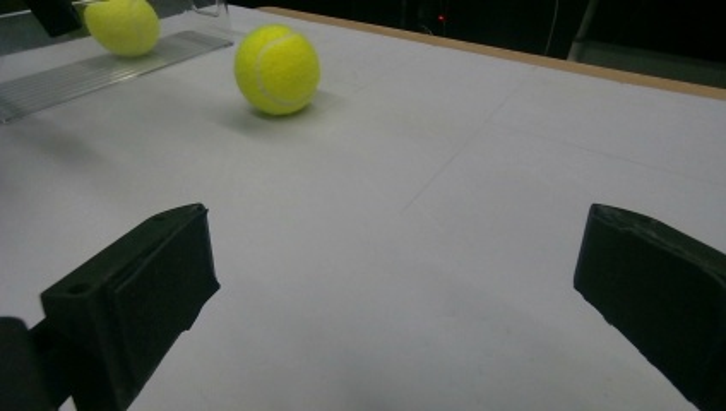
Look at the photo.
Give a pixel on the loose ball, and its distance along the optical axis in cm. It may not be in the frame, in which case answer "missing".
(278, 69), 26.5 cm
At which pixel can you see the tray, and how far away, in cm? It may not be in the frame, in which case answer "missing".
(103, 72), 37.0 cm
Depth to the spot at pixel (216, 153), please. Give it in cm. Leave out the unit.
26.0
